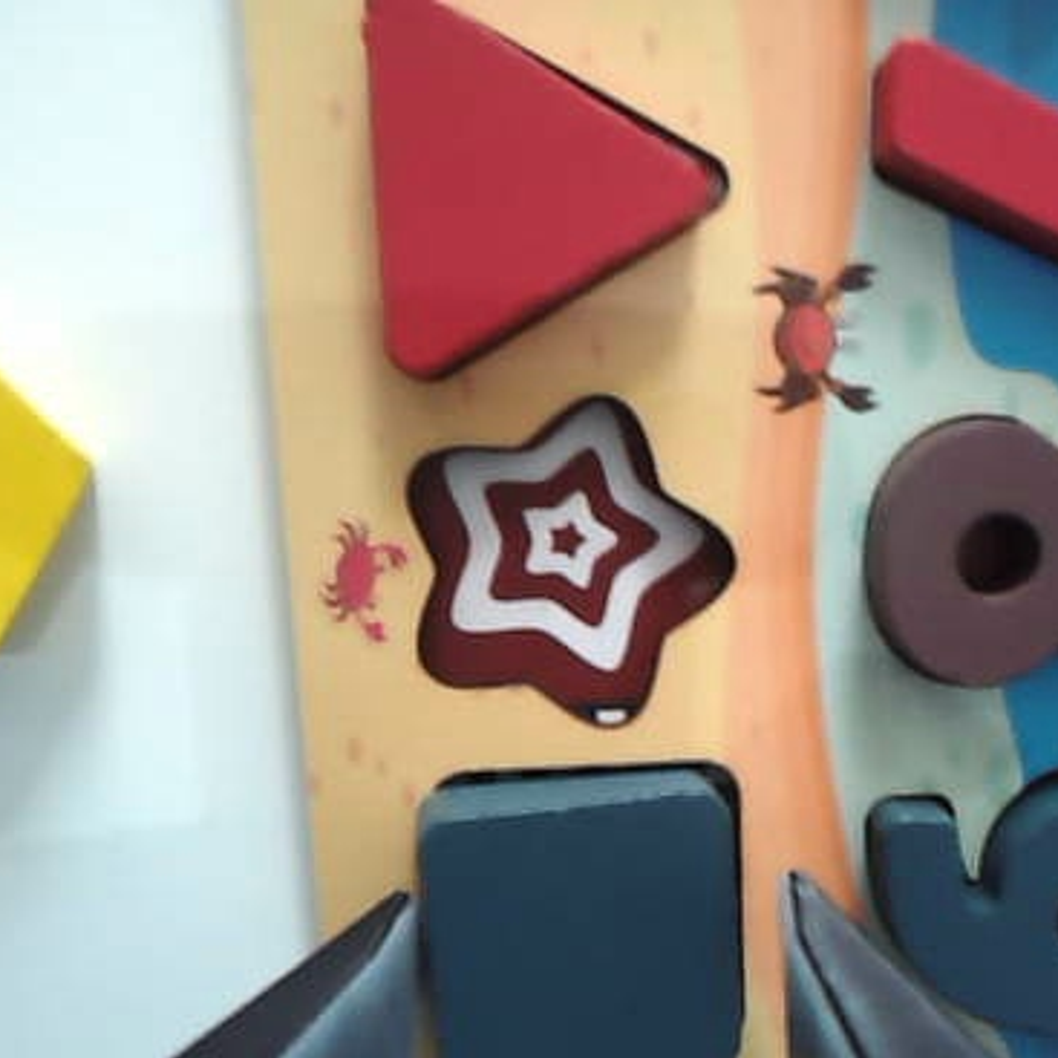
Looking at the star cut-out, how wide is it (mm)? 32 mm
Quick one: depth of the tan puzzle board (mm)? 141 mm
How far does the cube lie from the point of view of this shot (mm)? 123 mm
